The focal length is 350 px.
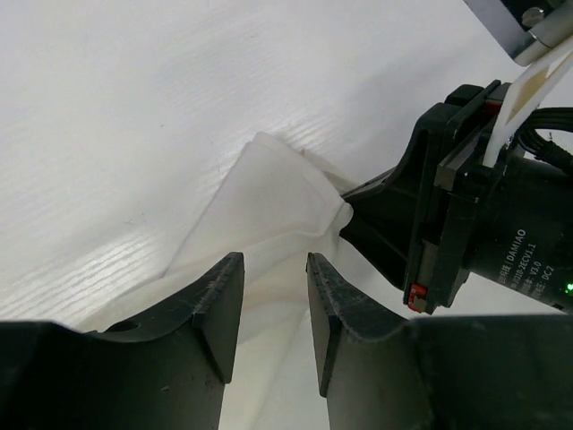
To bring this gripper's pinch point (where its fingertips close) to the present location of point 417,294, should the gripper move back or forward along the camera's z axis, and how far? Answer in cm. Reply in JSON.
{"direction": "forward", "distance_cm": 2.8}

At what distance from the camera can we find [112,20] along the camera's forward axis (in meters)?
0.23

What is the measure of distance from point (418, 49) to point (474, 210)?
229 millimetres

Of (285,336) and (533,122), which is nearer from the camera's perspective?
(533,122)

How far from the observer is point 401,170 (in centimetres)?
15.9

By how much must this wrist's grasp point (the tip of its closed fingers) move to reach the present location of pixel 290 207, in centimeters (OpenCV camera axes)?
(0.7, -2.5, 8.2)

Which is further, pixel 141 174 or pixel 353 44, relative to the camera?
pixel 353 44

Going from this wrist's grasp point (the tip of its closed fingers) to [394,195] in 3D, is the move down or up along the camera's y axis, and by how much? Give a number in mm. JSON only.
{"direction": "up", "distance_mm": 28}

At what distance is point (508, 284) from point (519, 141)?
2.40 inches

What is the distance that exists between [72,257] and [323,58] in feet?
0.75

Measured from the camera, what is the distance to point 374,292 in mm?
279

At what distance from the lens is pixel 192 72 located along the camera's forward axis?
243 mm

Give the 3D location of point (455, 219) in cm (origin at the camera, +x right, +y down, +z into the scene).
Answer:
(6.4, 0.0, 13.5)

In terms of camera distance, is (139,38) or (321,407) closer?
(139,38)

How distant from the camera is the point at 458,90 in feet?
0.51

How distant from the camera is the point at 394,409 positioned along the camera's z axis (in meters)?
0.05

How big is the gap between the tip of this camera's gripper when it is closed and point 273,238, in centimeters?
7.3

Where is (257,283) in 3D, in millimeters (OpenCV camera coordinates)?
(-21, 41, 228)

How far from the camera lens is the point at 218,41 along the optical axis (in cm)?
25.0

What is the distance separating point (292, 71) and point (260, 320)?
0.18 metres

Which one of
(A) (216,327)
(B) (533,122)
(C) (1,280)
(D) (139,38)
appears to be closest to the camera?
(A) (216,327)

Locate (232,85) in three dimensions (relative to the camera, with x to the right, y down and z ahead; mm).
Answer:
(-41, -97, 251)

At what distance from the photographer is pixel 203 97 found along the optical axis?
24.5 centimetres

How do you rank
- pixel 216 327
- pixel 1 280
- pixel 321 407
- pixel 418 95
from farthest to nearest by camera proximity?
pixel 418 95 → pixel 321 407 → pixel 1 280 → pixel 216 327

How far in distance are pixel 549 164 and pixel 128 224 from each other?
230 millimetres

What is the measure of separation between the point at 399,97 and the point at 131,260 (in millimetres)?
244

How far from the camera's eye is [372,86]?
286 millimetres
